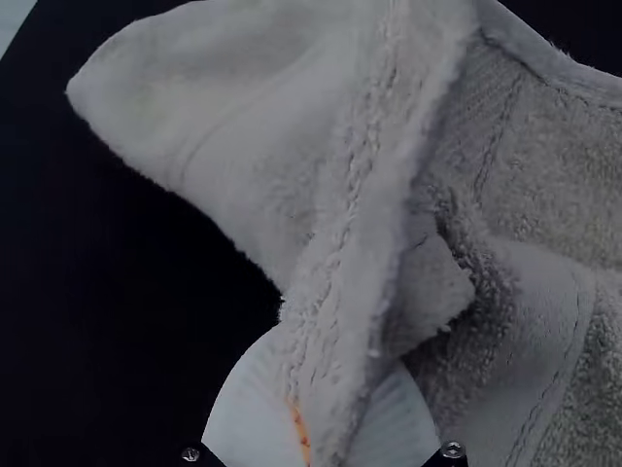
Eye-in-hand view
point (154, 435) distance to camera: 21 centimetres
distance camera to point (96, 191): 28 centimetres
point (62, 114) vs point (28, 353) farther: point (62, 114)
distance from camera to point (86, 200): 28 centimetres
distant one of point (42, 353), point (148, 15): point (148, 15)
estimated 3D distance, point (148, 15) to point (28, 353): 24 centimetres
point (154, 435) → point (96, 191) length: 14 centimetres
